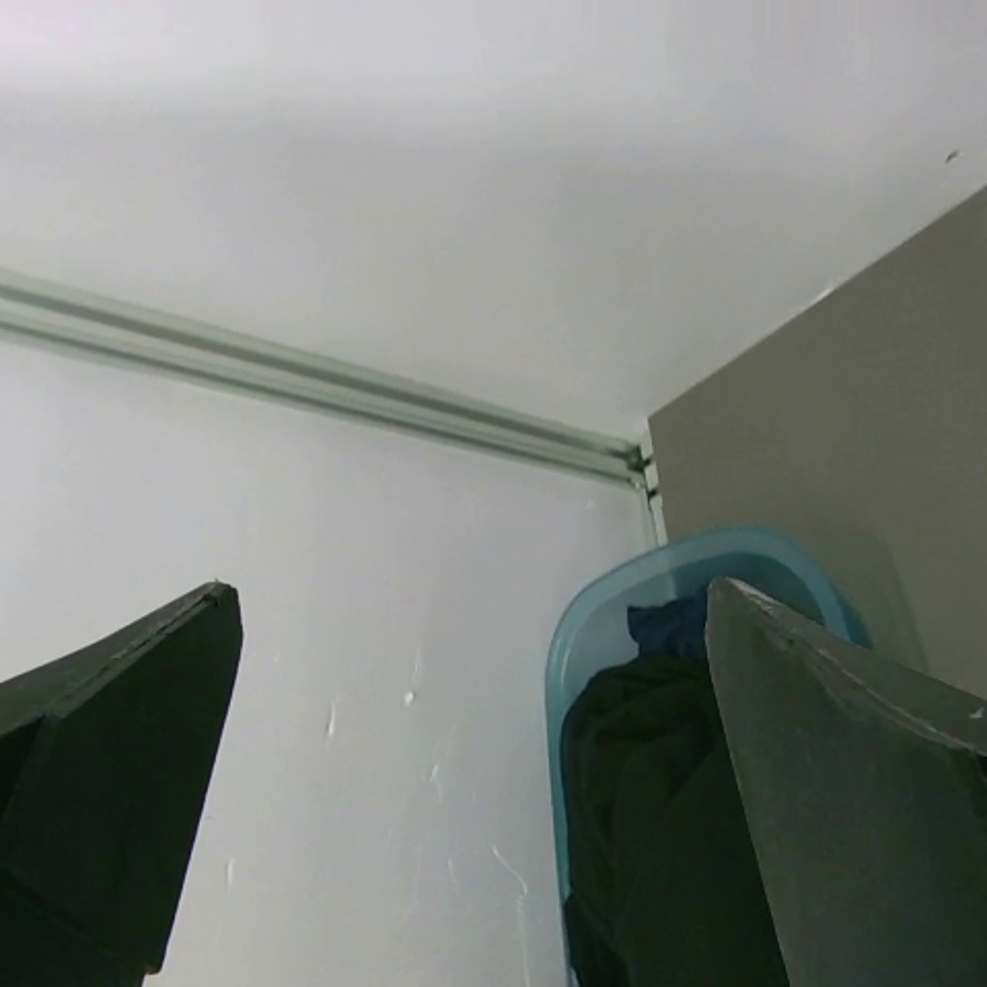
How much farther forward along the gripper's pointing direction is the green cloth at pixel <667, 909> than the fingertips?
Answer: 0.023 m
is the gripper right of the green cloth at pixel <667, 909>
Answer: nope
